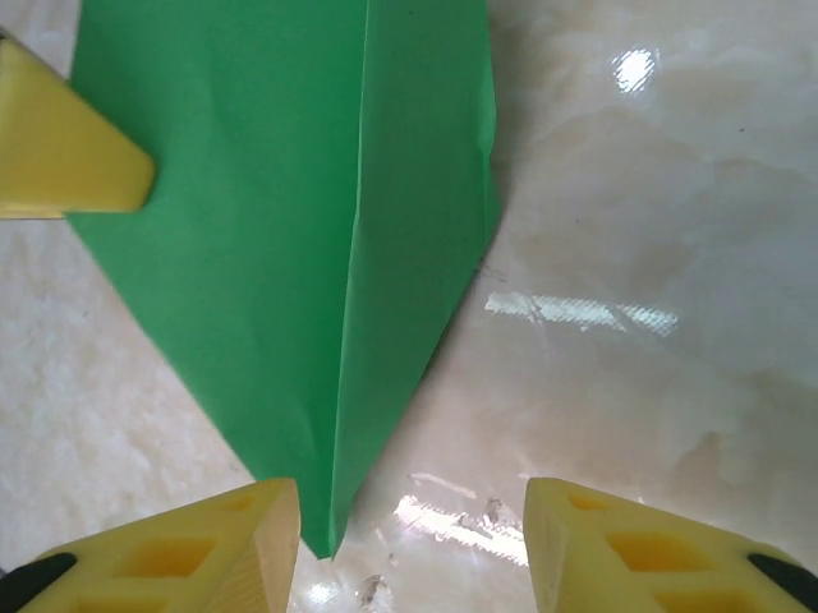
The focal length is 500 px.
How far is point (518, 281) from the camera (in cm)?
14.3
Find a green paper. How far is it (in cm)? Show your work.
Location: (297, 261)
Endpoints: (110, 277), (469, 277)
Size in pixels = 469 - 110 = 359 px
Actual size ≈ 9.8 cm
Distance = focal length · actual size / size in pixels = 500 · 9.8 / 359 = 13.6 cm
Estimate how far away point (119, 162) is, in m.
0.11
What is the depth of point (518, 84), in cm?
14.4
